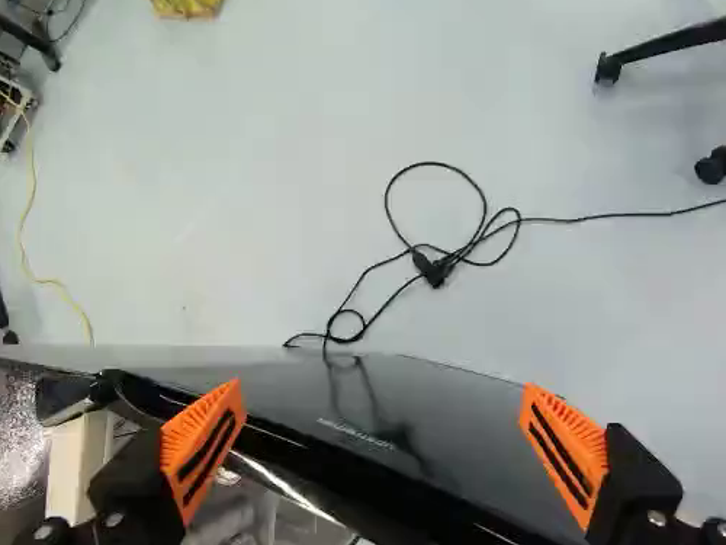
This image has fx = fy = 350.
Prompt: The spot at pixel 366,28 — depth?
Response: Approx. 132.3 centimetres

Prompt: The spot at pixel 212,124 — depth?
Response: Approx. 157.3 centimetres

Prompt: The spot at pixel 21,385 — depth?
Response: Approx. 37.4 centimetres

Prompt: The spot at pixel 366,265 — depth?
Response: Approx. 114.1 centimetres

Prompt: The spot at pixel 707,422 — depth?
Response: Approx. 69.1 centimetres

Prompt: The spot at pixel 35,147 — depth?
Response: Approx. 222.3 centimetres

